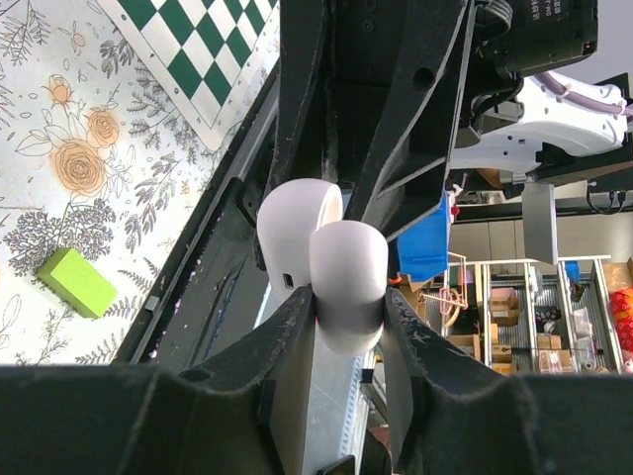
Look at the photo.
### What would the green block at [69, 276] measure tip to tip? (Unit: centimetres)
Approximately 5.1 cm

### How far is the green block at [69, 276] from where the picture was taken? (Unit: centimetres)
Approximately 28.6 cm

